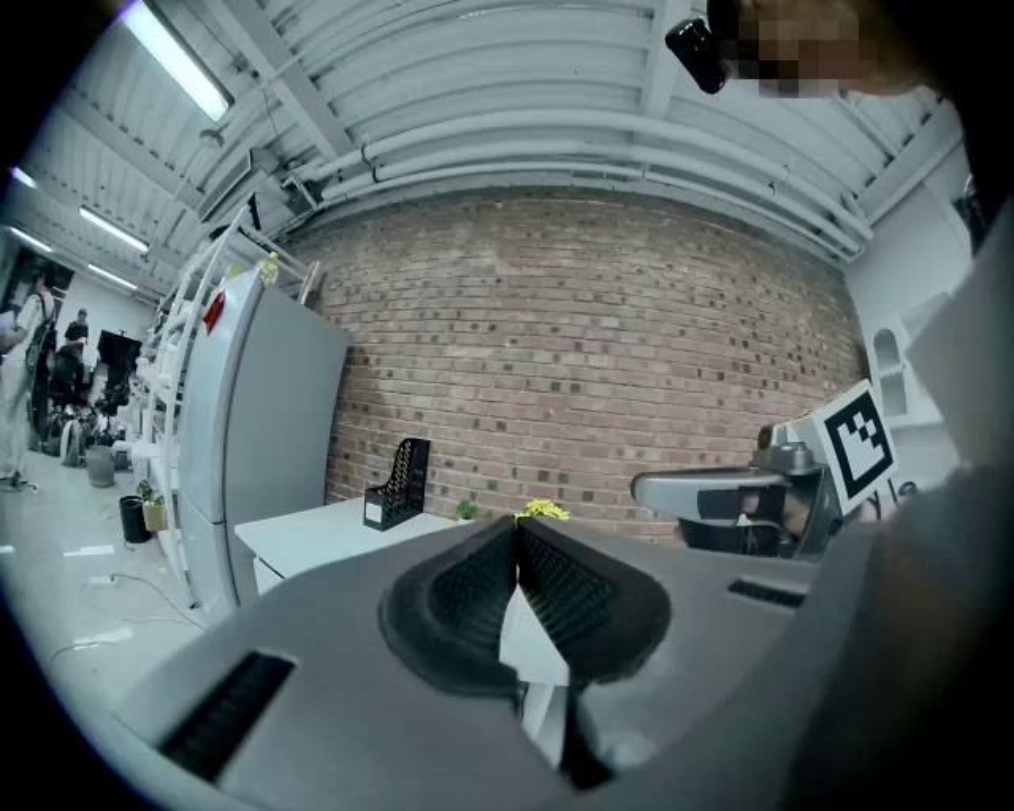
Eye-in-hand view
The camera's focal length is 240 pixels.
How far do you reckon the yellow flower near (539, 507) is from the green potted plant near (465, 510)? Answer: Roughly 28.3 centimetres.
